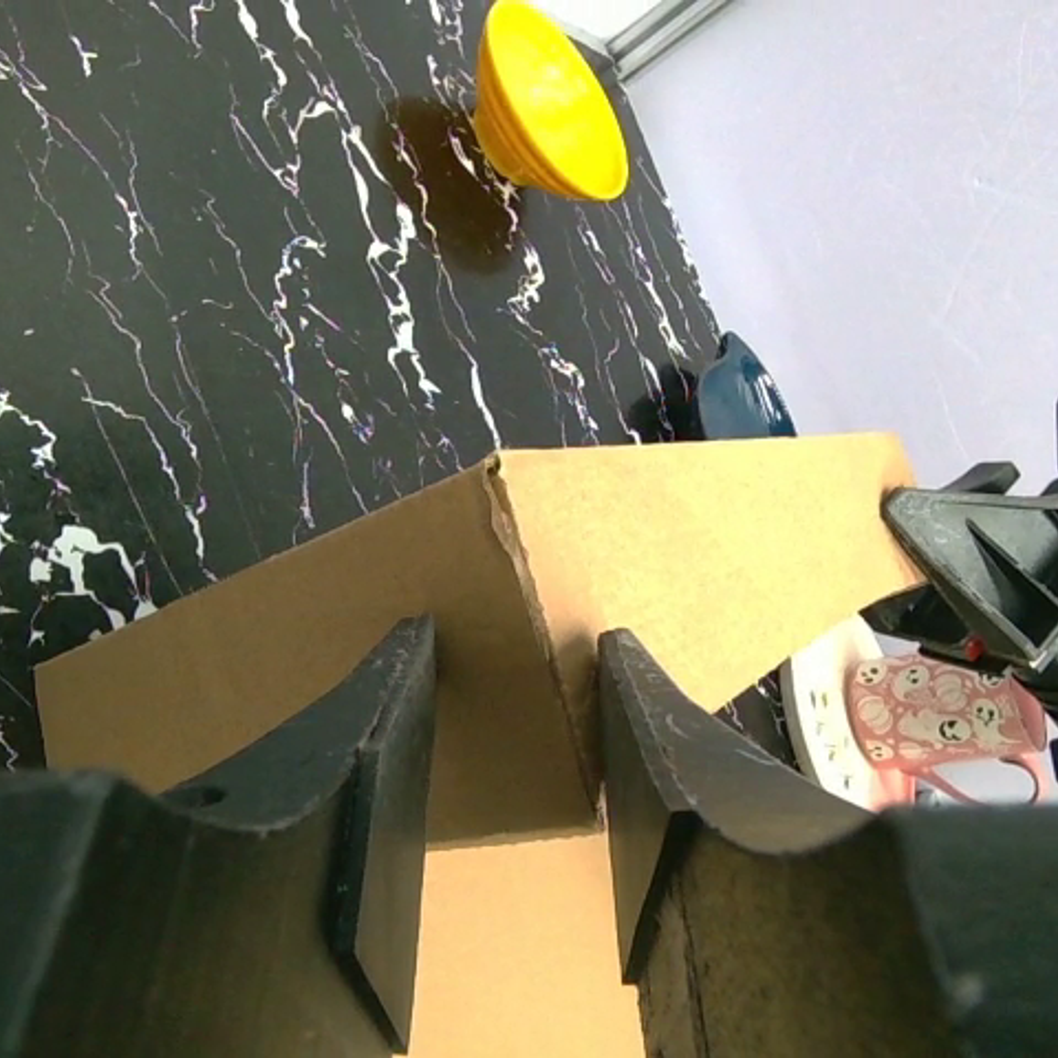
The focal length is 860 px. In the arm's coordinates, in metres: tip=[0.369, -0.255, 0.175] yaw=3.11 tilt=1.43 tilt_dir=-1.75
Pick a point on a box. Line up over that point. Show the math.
Box: pixel (721, 549)
Where the gripper would land: (521, 648)
Offset right in the picture ≈ 0.055 m
Offset up in the picture ≈ 0.038 m
Picture right, in the arm's axes = (cos(yaw), sin(yaw)) = (cos(3.11), sin(3.11)) = (-1.000, 0.032)
Picture up, in the arm's axes = (-sin(yaw), cos(yaw)) = (-0.032, -1.000)
Move = offset right · picture right + offset up · picture up = 0.055 · (-1.000, 0.032) + 0.038 · (-0.032, -1.000) = (-0.056, -0.036) m
Goal = tip + move = (0.369, -0.255) + (-0.056, -0.036) = (0.313, -0.291) m
Length of the move = √((-0.056)² + (-0.036)²) = 0.067 m
Lined up before moving (within 0.02 m)? 0.067 ≥ 0.02, so no
